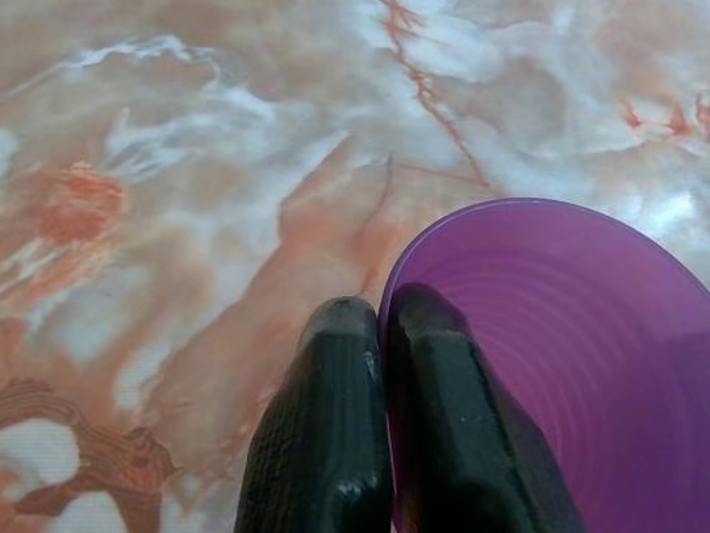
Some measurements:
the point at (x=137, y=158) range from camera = 0.24m
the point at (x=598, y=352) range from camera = 0.13m
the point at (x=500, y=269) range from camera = 0.13m
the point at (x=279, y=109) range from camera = 0.26m
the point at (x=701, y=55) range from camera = 0.31m
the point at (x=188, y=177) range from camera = 0.23m
